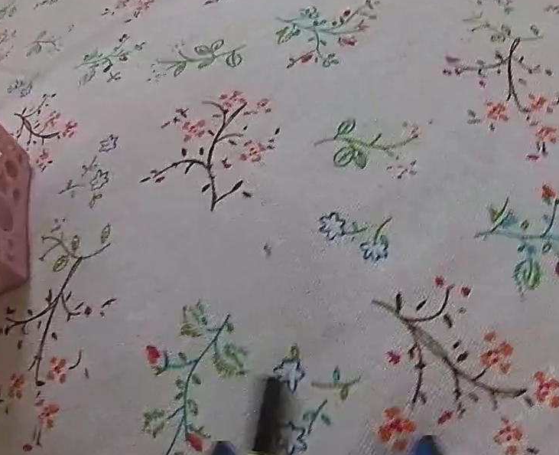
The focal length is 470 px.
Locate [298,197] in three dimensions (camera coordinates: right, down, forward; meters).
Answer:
(0.006, -0.010, 0.156)

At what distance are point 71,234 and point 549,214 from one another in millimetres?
171

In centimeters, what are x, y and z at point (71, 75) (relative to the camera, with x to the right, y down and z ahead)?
(-11.0, -8.6, 22.6)

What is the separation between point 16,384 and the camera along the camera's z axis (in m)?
0.145

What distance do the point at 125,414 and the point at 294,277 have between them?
67mm

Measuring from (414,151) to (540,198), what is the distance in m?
0.045

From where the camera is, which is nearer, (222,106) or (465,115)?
(465,115)

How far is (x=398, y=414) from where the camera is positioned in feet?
0.381

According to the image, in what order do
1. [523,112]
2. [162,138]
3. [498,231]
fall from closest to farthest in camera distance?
1. [498,231]
2. [523,112]
3. [162,138]

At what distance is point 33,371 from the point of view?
14.6cm

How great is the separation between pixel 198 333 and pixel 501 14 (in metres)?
0.192

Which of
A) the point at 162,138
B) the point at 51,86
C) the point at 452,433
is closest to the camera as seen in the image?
the point at 452,433

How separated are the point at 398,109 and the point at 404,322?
0.082 meters

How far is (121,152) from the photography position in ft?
0.609

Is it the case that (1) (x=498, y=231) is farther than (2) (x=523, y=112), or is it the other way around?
(2) (x=523, y=112)

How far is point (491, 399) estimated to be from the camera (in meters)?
0.113

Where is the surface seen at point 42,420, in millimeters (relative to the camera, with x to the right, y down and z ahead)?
(-82, 59, 136)

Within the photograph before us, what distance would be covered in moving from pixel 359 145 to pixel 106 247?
0.096m

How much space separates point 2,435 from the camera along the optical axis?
0.136 metres

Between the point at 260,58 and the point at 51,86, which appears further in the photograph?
the point at 51,86

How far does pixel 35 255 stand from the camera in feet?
0.564

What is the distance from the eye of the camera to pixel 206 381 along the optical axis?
131mm

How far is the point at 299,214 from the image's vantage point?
0.153 metres
